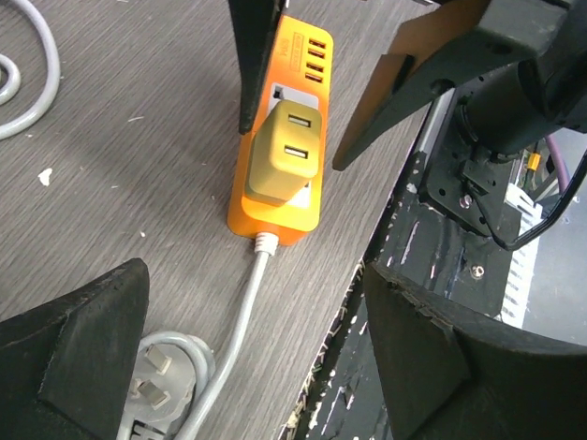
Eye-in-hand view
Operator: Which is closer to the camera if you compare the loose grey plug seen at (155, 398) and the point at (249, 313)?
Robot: the loose grey plug seen at (155, 398)
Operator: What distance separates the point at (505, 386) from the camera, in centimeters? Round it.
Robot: 7 cm
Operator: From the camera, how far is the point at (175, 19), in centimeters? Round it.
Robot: 29 cm
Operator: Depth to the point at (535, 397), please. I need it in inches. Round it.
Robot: 2 in
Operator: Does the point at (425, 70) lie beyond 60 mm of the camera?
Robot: yep
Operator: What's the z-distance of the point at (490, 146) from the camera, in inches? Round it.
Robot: 14 in
